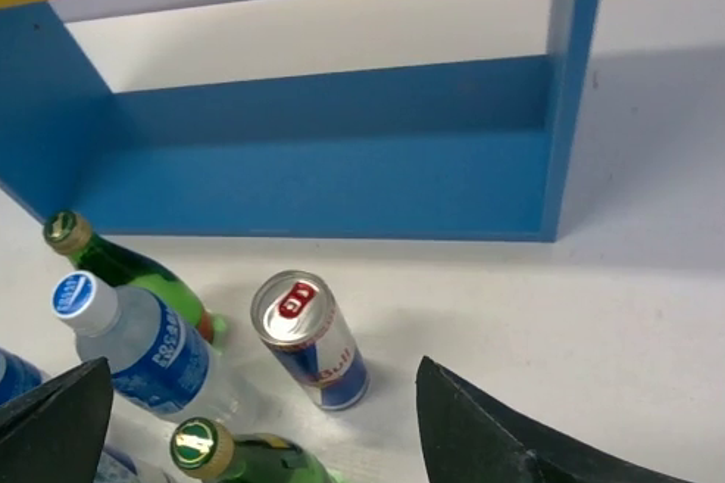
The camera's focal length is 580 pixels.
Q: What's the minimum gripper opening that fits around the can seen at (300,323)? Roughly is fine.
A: 2 inches.
